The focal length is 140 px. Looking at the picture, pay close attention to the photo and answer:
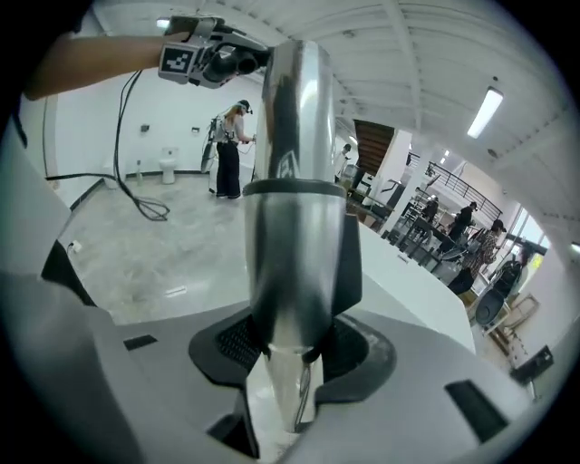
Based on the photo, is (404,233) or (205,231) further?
(404,233)

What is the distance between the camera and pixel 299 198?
5.5cm

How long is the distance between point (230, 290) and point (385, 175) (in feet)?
14.266

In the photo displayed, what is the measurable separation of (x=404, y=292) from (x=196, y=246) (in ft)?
5.411

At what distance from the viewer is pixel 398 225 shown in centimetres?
312.5

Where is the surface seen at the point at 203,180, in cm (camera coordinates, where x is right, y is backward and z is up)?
(-205.0, -265.4, 119.8)

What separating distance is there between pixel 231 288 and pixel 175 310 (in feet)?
1.383

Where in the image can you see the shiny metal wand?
(294, 180)

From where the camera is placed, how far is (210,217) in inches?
63.71

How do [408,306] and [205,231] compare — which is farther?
[205,231]

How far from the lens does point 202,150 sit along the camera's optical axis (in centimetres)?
264.2

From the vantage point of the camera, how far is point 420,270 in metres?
0.878

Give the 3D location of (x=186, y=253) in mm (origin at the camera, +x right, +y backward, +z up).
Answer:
(-971, -1040, -176)

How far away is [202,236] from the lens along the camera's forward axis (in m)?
1.277

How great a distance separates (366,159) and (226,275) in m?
5.740

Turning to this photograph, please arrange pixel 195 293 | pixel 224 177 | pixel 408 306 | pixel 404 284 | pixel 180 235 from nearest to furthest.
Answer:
pixel 408 306, pixel 404 284, pixel 195 293, pixel 180 235, pixel 224 177

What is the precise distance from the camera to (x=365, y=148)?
4084mm

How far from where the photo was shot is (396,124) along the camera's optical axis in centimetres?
238.6
